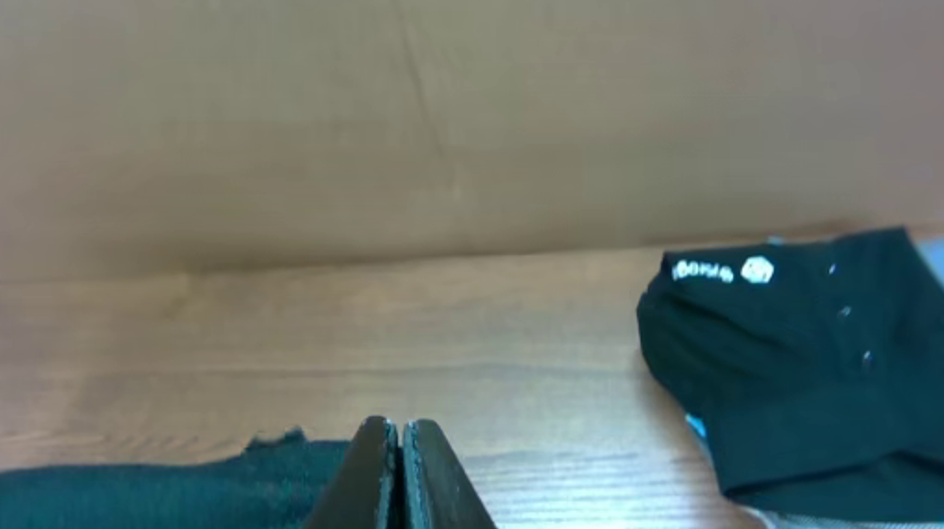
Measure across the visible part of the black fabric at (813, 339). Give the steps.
Physical size ≈ 22.1 cm
Opposite edges: (804, 244), (832, 516)
Size in the image = √((832 − 804)² + (516 − 244)²) = 273 px
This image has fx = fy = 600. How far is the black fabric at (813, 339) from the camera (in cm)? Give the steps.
Depth = focal length × physical size ÷ size in the image = 600 × 22.1 ÷ 273 = 48.6 cm
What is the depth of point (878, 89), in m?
0.528
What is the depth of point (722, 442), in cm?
45.3
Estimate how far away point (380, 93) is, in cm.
58.6
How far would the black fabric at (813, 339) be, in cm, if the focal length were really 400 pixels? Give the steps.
Depth = focal length × physical size ÷ size in the image = 400 × 22.1 ÷ 273 = 32.4 cm
